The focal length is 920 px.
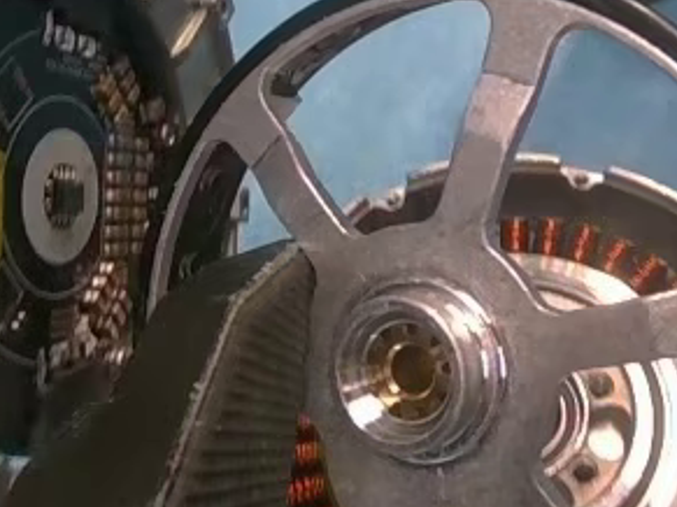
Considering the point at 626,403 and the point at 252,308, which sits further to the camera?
the point at 626,403

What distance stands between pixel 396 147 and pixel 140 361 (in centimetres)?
14.7

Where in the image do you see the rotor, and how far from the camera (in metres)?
(510,387), 0.094 metres

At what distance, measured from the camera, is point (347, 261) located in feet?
0.33

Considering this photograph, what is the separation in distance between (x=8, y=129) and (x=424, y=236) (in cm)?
4.9

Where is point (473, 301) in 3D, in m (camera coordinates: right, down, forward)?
(0.014, 0.005, 0.094)

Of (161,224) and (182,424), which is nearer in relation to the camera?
(182,424)

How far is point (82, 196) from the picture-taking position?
0.12 meters

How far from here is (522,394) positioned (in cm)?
9.3

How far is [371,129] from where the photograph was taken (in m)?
0.22

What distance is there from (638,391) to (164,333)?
7.5cm

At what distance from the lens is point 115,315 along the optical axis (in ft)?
0.40

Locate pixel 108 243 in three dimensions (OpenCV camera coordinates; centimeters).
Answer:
(-2.9, -0.1, 12.3)

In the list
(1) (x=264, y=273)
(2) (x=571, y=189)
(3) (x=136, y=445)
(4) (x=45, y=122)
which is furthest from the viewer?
(2) (x=571, y=189)

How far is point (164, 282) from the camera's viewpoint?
11.9 centimetres

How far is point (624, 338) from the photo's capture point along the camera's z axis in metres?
0.09

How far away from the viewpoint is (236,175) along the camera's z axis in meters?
0.12

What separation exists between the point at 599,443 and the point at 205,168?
2.56 inches
